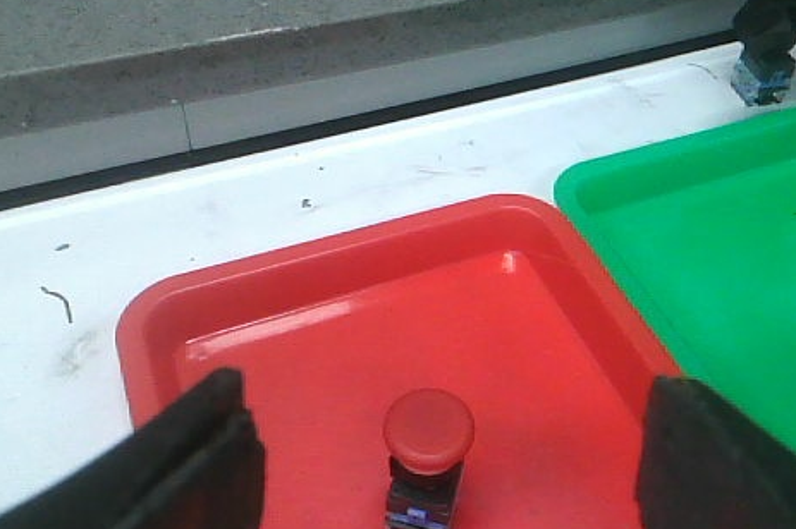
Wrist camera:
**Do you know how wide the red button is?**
About 3.6cm

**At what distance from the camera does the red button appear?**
About 34.9cm

